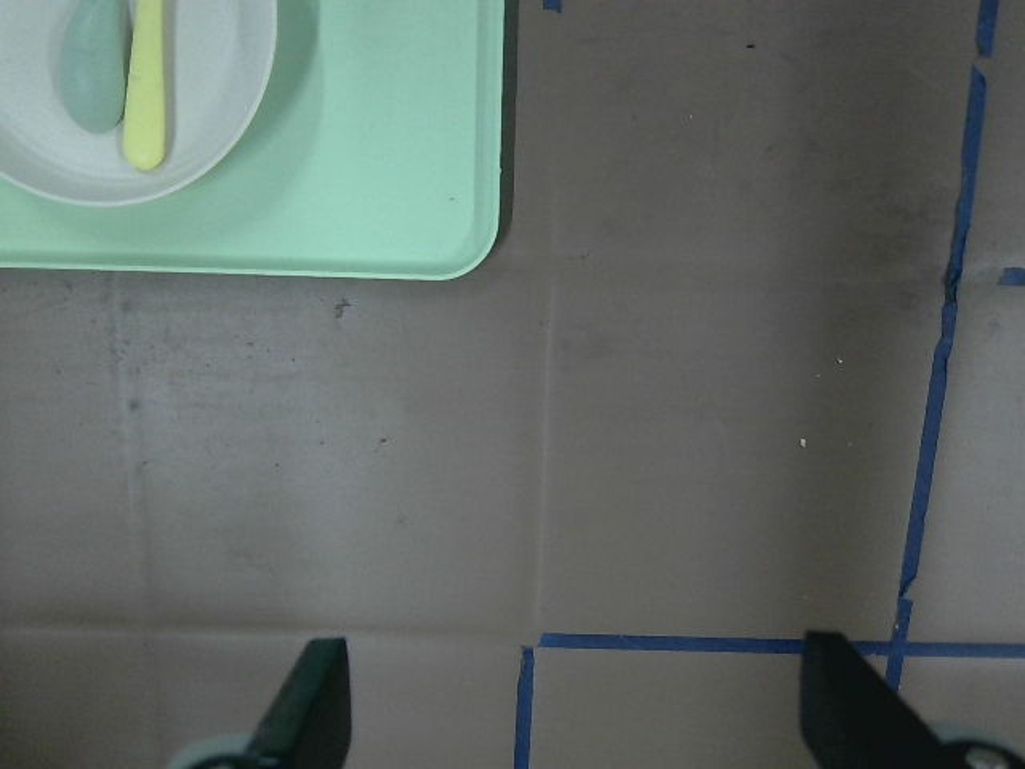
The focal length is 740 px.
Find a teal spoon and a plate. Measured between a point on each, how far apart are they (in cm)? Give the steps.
Teal spoon: at (93, 52), depth ≈ 39.3 cm
Plate: at (221, 40), depth ≈ 39.4 cm
Gap in the image plane ≈ 6.8 cm
Depth gap = 39.4 − 39.3 = 0.1 cm
Total distance = √(gap in the image plane² + depth gap²) = √(6.8² + 0.1²) = 6.8 cm
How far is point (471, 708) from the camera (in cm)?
47.8
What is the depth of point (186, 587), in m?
0.459
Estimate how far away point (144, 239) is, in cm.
41.5
